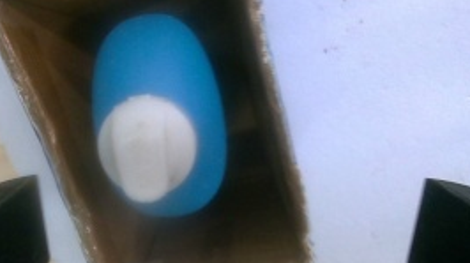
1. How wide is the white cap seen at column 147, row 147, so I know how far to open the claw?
Around 3.2 centimeters, I'd say.
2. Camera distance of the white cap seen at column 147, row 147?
Close to 11.8 centimeters.
